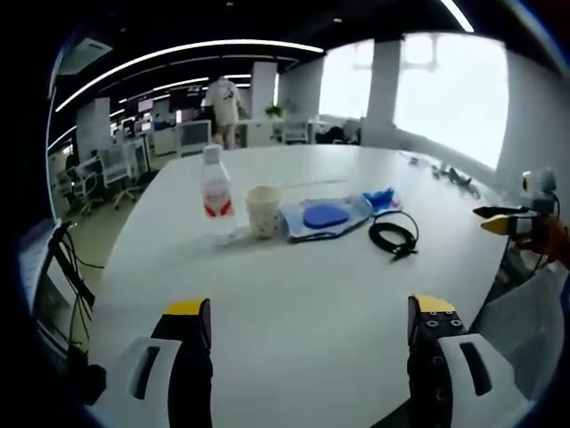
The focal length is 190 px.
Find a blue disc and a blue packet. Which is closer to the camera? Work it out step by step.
Blue disc: at (325, 215), depth ~ 41.8 cm
Blue packet: at (381, 200), depth ~ 49.5 cm
Comparison: 41.8 < 49.5
Answer: blue disc
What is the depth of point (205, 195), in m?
0.271
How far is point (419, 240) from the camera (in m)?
0.383
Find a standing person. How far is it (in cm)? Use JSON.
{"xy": [223, 105], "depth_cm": 201.6}
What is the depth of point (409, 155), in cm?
134.5
